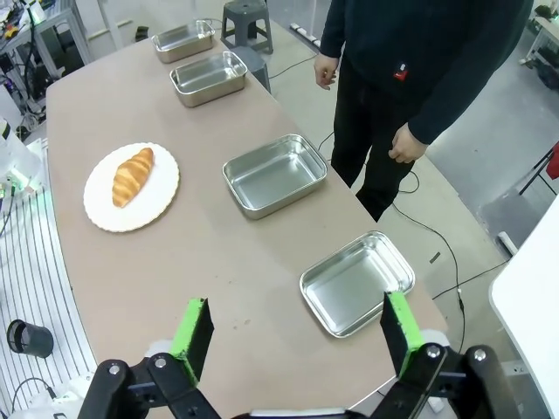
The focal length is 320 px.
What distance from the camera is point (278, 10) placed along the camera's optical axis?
270.5 centimetres

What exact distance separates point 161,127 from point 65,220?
0.32 metres

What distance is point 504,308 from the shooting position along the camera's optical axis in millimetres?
541

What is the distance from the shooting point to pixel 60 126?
72.3cm

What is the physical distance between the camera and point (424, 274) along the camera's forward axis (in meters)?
1.50

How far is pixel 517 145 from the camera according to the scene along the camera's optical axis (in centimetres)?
198.7

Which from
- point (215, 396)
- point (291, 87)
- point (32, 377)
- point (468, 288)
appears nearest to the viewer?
point (215, 396)

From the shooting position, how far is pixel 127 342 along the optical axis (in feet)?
1.61

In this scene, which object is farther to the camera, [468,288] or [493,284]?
[468,288]

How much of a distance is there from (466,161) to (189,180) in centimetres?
192.6

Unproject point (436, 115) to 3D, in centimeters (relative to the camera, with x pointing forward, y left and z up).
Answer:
(64.9, -36.3, 23.3)

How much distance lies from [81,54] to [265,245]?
6.879 feet

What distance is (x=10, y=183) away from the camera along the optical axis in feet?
2.34

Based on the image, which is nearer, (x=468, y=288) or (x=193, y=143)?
(x=193, y=143)

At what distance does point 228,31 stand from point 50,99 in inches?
76.79

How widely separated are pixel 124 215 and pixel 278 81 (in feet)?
6.11

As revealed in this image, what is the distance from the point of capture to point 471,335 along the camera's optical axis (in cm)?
133.9

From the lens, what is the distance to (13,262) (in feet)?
2.20

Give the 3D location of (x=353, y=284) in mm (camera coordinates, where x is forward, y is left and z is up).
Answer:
(554, -133, -124)

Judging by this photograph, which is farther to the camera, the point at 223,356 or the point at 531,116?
the point at 531,116

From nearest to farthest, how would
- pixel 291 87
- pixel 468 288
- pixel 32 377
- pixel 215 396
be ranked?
pixel 215 396
pixel 32 377
pixel 468 288
pixel 291 87

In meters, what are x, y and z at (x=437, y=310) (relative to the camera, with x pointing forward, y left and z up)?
(0.529, -0.297, -0.179)

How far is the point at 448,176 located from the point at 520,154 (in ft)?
2.85
